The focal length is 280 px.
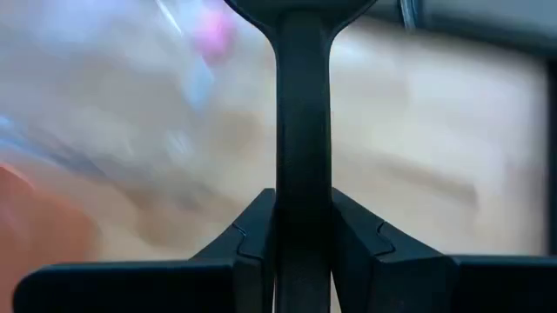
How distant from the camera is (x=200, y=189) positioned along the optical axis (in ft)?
0.78

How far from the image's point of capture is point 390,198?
0.23 meters

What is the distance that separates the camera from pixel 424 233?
21.5 centimetres

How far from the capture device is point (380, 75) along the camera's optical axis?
0.904ft

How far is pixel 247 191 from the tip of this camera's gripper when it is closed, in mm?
132

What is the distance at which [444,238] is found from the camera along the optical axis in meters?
0.21

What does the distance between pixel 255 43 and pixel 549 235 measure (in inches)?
11.87

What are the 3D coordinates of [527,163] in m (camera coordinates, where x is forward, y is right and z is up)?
(0.232, 0.208, -0.008)

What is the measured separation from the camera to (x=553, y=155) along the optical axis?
0.23m

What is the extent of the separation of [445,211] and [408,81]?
0.13 meters

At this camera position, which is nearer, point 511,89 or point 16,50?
point 511,89

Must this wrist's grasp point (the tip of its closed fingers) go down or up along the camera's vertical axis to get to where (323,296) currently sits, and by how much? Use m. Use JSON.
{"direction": "down", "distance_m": 0.022}

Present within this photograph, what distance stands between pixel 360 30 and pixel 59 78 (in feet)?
1.06

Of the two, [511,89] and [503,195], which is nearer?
[503,195]

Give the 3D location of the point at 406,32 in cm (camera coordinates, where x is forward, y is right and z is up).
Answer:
(29.0, 13.3, 12.6)

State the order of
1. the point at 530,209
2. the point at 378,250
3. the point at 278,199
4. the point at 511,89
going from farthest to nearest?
the point at 511,89, the point at 530,209, the point at 278,199, the point at 378,250

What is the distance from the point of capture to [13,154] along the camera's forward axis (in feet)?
0.86

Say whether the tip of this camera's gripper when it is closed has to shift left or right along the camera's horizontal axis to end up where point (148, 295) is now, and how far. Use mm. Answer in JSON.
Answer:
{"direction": "left", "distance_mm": 26}

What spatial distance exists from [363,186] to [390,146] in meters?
0.04

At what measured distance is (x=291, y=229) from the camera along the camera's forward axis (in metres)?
0.08

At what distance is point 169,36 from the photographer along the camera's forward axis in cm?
31.1

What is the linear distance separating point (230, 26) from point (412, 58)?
19.5 centimetres

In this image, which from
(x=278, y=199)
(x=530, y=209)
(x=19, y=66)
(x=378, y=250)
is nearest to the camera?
(x=378, y=250)

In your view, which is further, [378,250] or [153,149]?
[153,149]

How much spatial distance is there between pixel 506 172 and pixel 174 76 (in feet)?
1.03

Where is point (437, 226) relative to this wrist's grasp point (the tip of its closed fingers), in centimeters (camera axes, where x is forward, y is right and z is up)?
(10.7, 11.3, -3.7)

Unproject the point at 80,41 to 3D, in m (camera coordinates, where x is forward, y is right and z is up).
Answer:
(0.315, -0.222, 0.127)
